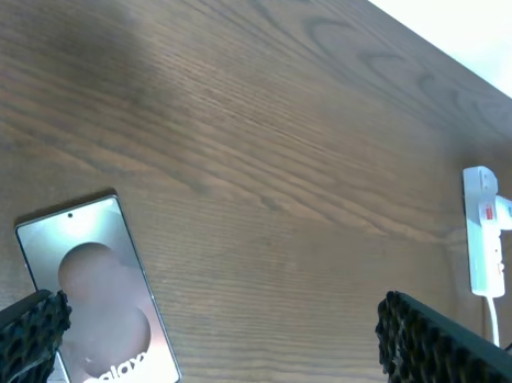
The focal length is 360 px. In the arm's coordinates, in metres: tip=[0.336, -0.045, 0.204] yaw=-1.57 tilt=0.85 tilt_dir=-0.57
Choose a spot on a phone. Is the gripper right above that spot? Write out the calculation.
Phone: pixel (80, 252)
Going straight down, the gripper lands at: (79, 282)
Offset right in the picture ≈ -0.001 m
Offset up in the picture ≈ 0.022 m
Picture right, in the arm's axes = (cos(yaw), sin(yaw)) = (cos(-1.57), sin(-1.57)) = (0.001, -1.000)
Picture up, in the arm's axes = (-sin(yaw), cos(yaw)) = (1.000, 0.001)
Move = offset right × picture right + offset up × picture up = -0.001 × (0.001, -1.000) + 0.022 × (1.000, 0.001) = (0.022, 0.001) m
New position = tip + move = (0.336, -0.045) + (0.022, 0.001) = (0.358, -0.044) m
Length of the move = √(0.022² + 0.001²) = 0.022 m
Lined up (within 0.02 m)? 0.022 ≥ 0.02, so no
